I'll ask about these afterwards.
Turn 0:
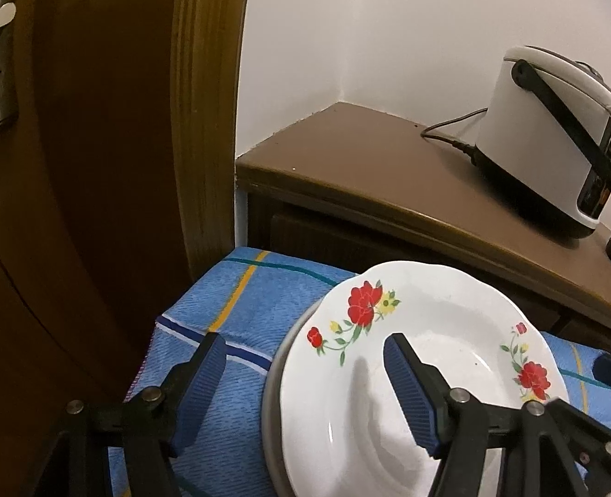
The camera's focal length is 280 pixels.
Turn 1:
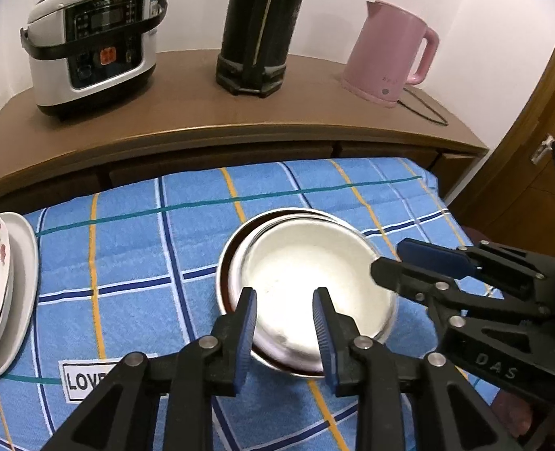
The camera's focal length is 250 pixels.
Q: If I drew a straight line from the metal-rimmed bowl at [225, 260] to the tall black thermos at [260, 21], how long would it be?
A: Around 281 mm.
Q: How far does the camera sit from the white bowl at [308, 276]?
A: I'd say 173 mm.
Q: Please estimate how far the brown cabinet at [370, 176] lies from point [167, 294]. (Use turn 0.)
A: Just about 205 mm.
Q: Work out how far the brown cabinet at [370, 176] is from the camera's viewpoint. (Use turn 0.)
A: The depth is 235 mm.
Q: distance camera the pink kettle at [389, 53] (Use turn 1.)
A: The depth is 359 mm.
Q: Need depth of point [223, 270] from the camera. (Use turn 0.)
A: 199 mm from the camera.
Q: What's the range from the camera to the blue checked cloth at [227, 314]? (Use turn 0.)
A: Somewhere near 165 mm.
